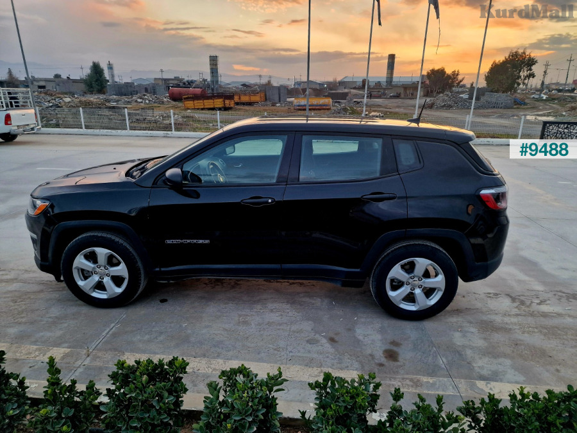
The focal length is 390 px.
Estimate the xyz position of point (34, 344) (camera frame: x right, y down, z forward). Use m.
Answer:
(-2.09, 1.05, 3.22)

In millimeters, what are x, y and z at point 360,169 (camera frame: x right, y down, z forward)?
(649, -427, 3518)

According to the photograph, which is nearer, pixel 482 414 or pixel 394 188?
pixel 482 414

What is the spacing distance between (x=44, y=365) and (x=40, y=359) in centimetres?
10

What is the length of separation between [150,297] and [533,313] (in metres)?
3.82

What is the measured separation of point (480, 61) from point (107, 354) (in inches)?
800

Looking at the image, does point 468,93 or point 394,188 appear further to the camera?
point 468,93

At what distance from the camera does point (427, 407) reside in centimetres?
187

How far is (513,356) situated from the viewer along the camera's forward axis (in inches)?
125

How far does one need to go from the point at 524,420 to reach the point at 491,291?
107 inches

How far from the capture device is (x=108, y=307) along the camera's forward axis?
376cm

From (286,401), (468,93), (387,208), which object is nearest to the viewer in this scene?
(286,401)

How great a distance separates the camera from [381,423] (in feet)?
6.26

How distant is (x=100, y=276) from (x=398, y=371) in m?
2.75

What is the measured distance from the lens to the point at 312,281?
4.47m

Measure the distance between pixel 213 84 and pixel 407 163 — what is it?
7164cm

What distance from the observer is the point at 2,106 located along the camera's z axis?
14008 mm

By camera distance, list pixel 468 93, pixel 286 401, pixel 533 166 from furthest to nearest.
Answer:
pixel 468 93 → pixel 533 166 → pixel 286 401

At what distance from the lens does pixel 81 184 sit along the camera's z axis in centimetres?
371

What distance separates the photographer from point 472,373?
296 cm

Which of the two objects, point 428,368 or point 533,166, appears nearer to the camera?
point 428,368

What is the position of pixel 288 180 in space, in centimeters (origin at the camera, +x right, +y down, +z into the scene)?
(0, -32, 350)

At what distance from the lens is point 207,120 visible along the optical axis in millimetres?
18156
